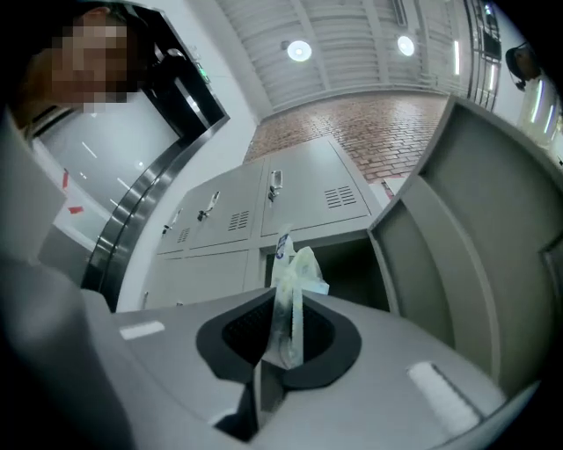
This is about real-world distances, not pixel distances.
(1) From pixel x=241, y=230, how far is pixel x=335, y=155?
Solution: ~387 millimetres.
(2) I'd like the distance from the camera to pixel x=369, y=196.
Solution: ~275 millimetres.
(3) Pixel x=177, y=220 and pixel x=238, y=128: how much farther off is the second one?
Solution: ~1209 millimetres.
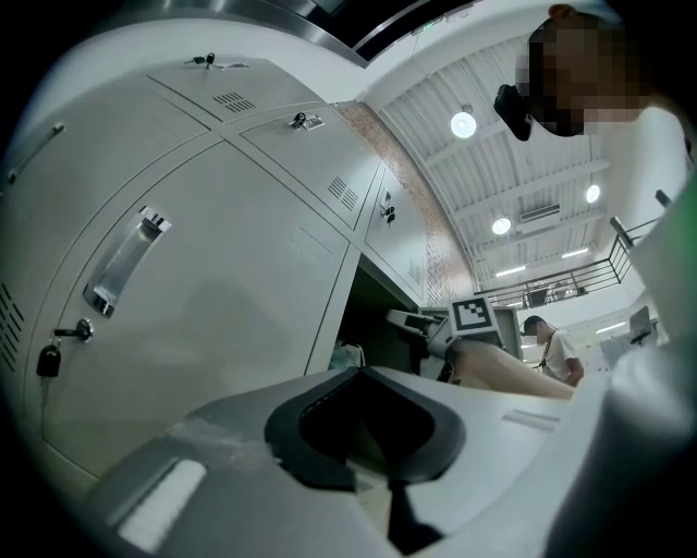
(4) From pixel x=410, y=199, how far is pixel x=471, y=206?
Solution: ~4513 millimetres.
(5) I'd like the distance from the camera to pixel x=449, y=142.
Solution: ~2736 millimetres.
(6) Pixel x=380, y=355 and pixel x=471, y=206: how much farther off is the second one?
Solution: ~3148 millimetres.
